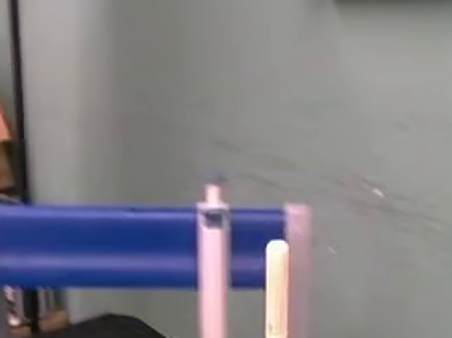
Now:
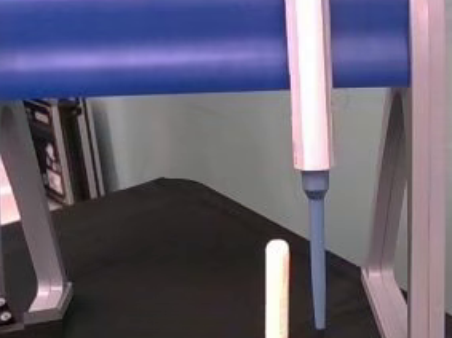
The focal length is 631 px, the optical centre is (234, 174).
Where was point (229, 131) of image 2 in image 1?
hidden
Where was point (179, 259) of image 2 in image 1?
out of view
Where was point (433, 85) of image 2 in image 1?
[300, 290]
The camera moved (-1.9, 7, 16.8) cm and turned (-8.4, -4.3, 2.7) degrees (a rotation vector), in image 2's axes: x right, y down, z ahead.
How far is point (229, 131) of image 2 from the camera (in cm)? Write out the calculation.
Match in image 1: hidden, so can't triangulate
Depth by eye ~ 120.0 cm
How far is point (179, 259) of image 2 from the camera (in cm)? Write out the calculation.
Match in image 1: out of view, so can't triangulate
Depth by eye ~ 61.0 cm
